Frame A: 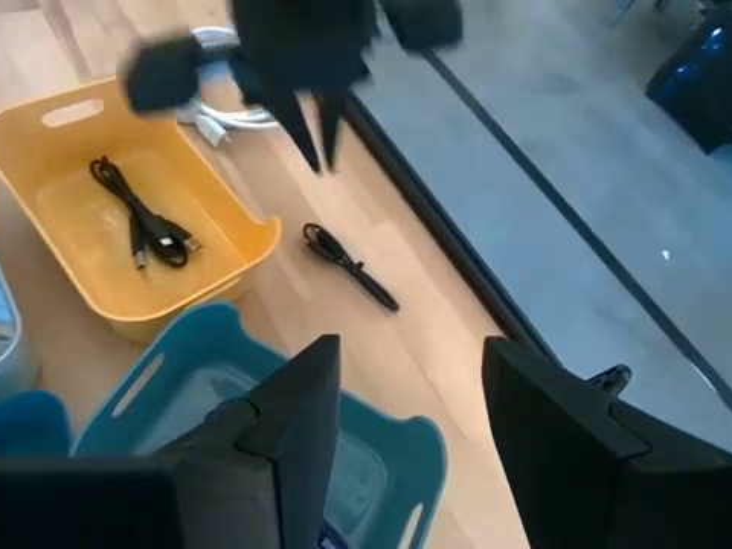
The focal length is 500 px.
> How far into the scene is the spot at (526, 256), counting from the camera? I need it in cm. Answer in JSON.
{"answer_cm": 169.7}
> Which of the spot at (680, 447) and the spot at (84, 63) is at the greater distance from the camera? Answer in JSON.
{"answer": "spot at (84, 63)"}
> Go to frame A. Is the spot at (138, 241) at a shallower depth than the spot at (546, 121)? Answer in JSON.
{"answer": true}
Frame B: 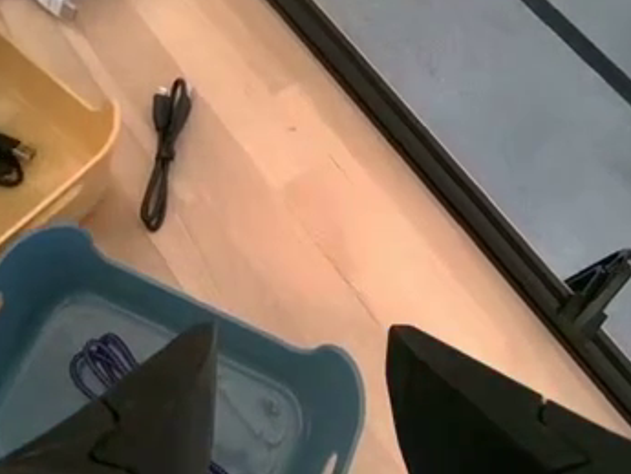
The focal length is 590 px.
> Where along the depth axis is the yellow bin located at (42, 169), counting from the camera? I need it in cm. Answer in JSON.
{"answer_cm": 39.3}
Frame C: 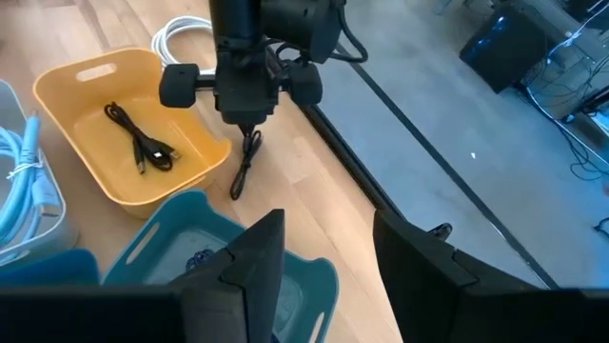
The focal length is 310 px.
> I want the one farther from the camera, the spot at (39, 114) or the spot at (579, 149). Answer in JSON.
{"answer": "spot at (579, 149)"}
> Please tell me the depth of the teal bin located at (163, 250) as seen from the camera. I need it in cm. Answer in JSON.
{"answer_cm": 35.3}
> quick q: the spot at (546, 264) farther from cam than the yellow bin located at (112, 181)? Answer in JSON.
{"answer": true}
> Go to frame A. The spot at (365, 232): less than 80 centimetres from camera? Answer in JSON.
{"answer": true}
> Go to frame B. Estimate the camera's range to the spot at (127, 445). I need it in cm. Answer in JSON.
{"answer_cm": 6.0}
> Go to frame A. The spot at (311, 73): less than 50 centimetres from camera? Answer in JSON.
{"answer": true}
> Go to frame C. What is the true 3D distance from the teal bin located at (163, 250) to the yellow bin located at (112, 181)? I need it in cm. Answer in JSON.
{"answer_cm": 11.5}
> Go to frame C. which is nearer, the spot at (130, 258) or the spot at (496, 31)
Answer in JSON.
{"answer": "spot at (130, 258)"}
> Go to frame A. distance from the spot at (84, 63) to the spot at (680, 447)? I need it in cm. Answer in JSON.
{"answer_cm": 59.7}
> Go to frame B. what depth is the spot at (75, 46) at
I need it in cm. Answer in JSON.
{"answer_cm": 43.8}
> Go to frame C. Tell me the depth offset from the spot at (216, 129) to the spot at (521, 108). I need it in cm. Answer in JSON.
{"answer_cm": 191.3}
